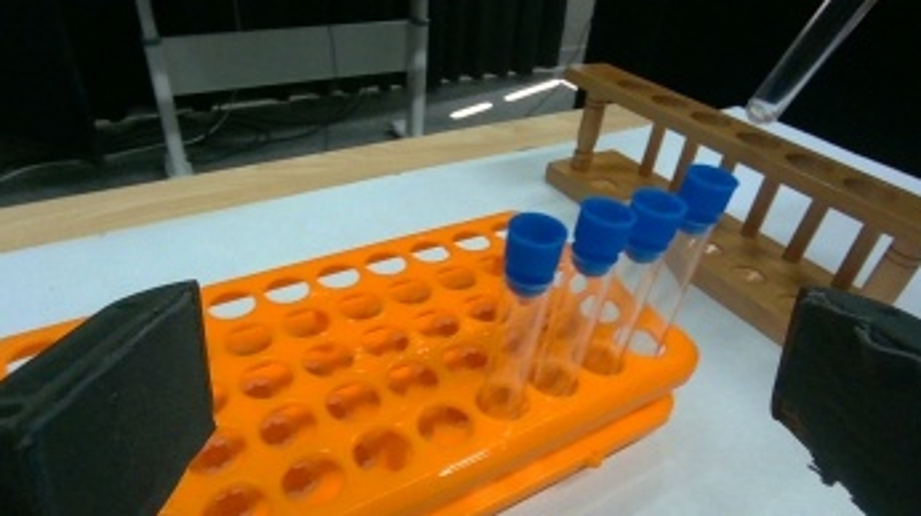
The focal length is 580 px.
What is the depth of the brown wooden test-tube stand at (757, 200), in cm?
30.5
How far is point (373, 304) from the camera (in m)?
0.237
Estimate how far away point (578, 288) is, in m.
0.176
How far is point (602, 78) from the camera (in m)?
0.376
